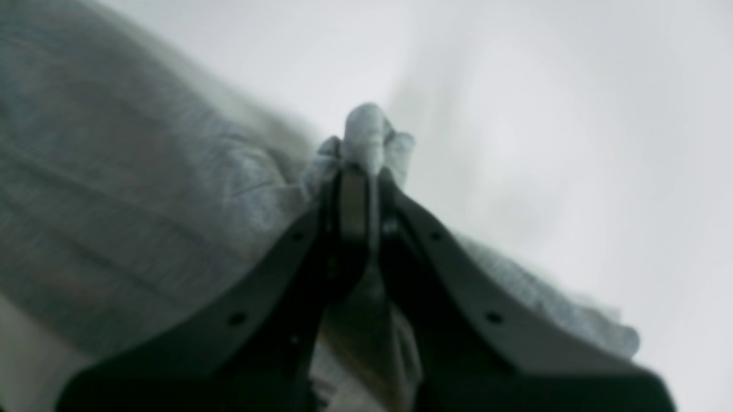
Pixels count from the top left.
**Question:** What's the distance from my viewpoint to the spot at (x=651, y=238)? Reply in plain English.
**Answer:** Along the camera's viewing axis, the spot at (x=651, y=238) is 21.3 centimetres out.

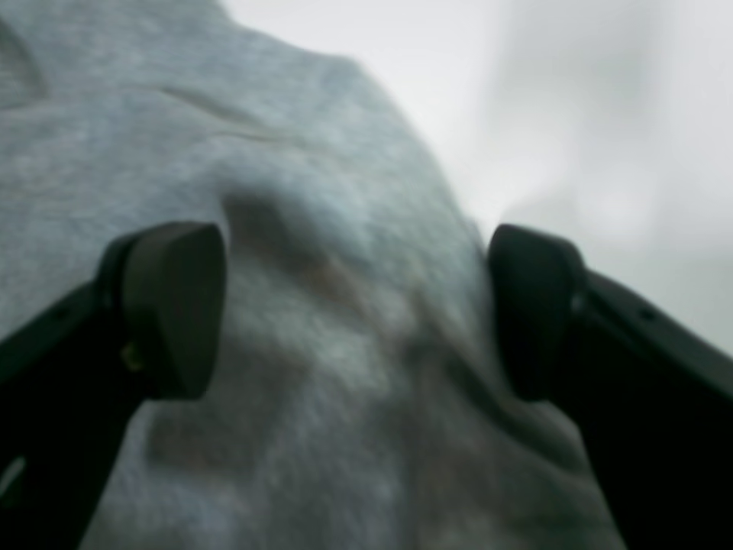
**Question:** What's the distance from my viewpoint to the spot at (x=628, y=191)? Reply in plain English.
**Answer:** Along the camera's viewing axis, the spot at (x=628, y=191) is 10.3 centimetres out.

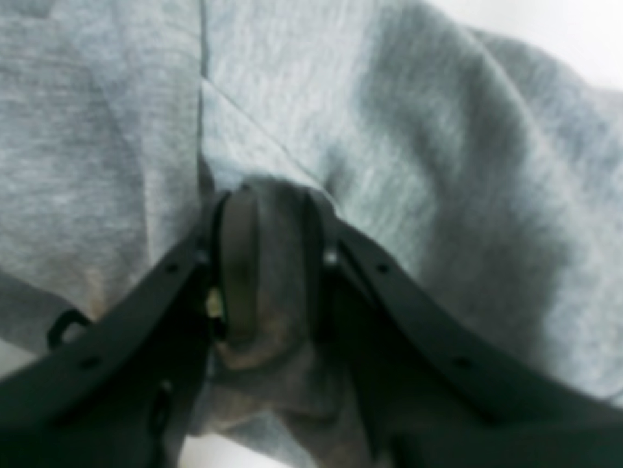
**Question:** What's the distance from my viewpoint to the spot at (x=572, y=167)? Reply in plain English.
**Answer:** Along the camera's viewing axis, the spot at (x=572, y=167) is 10.8 centimetres out.

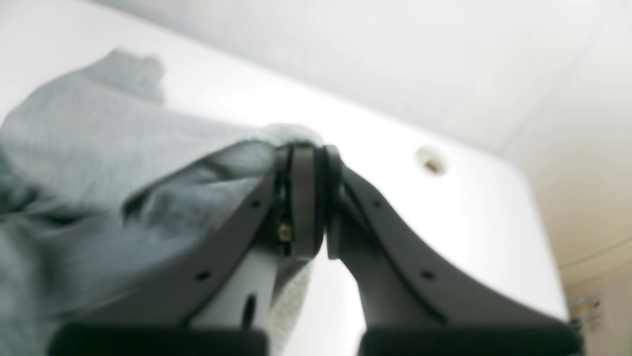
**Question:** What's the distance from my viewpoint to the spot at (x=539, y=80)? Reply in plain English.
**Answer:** Along the camera's viewing axis, the spot at (x=539, y=80) is 48.2 centimetres out.

